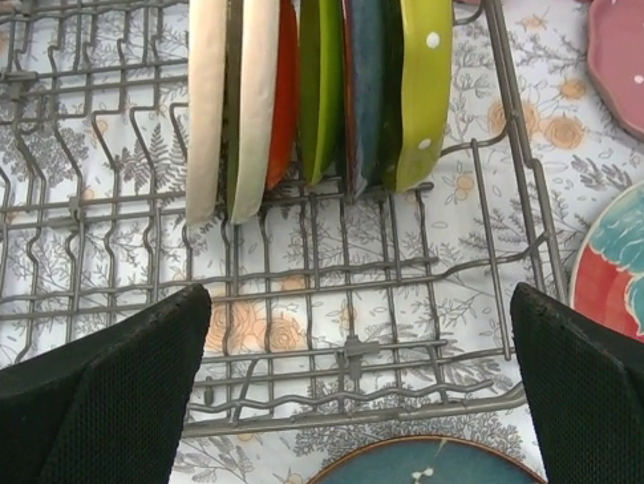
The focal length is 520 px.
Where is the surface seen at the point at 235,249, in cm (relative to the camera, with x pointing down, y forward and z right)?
(0.5, 38.5, -6.2)

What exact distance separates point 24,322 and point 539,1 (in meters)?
0.48

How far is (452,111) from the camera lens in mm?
402

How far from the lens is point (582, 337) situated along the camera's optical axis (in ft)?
0.32

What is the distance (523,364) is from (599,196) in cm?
29.1

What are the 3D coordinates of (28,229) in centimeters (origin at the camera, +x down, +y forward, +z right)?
(-1.0, 41.8, -22.5)

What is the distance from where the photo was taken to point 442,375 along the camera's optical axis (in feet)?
1.16

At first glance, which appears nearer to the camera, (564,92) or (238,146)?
(238,146)

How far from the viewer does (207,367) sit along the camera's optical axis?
1.233 ft

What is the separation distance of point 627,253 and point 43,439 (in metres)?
0.36

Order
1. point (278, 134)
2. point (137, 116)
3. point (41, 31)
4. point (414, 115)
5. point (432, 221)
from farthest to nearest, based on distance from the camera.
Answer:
point (41, 31) → point (137, 116) → point (432, 221) → point (278, 134) → point (414, 115)

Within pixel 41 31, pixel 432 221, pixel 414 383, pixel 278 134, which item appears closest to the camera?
pixel 278 134

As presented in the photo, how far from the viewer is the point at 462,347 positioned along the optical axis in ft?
1.17

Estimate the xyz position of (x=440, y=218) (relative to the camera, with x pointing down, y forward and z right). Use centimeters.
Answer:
(-1.7, 38.1, 8.8)

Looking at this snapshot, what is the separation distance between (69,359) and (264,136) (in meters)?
0.17

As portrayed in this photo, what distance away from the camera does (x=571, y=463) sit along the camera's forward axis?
0.330 feet

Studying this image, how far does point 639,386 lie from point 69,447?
0.286 ft

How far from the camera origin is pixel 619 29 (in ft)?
1.28

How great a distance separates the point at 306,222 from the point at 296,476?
17.4 cm

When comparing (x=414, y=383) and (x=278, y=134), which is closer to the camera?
(x=278, y=134)

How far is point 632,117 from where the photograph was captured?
0.37 metres

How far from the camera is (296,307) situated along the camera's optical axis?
378mm

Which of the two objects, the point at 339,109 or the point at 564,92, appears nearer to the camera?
the point at 339,109
